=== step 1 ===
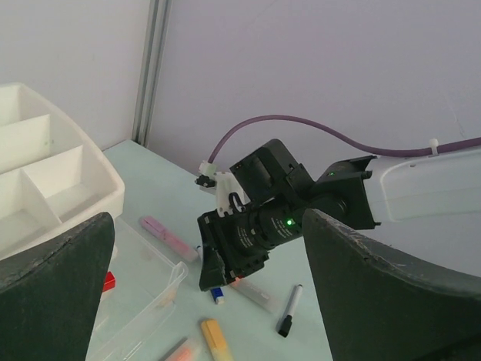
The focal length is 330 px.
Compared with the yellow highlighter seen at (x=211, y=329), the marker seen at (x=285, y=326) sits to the right in the photo.
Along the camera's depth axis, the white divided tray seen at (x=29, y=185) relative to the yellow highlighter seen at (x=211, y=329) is closer.
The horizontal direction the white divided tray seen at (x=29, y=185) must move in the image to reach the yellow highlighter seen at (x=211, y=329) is right.
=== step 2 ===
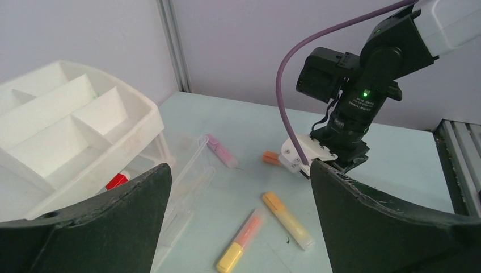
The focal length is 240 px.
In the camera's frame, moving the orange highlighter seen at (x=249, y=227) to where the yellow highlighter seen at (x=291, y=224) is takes 0.067 m to the right, 0.005 m up and 0.000 m back.
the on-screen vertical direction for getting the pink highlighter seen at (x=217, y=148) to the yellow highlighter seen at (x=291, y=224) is down
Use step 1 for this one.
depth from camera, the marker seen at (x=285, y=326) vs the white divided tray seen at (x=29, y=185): farther
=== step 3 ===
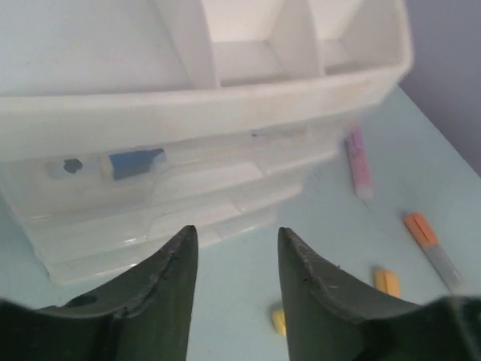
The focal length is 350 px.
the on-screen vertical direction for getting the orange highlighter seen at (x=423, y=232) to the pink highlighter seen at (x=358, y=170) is up
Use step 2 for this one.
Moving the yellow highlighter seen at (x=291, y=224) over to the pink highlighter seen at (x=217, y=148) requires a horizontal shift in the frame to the left.
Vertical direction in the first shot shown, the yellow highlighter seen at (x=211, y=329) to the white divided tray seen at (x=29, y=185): up.
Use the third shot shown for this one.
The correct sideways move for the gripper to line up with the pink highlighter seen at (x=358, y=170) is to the right.
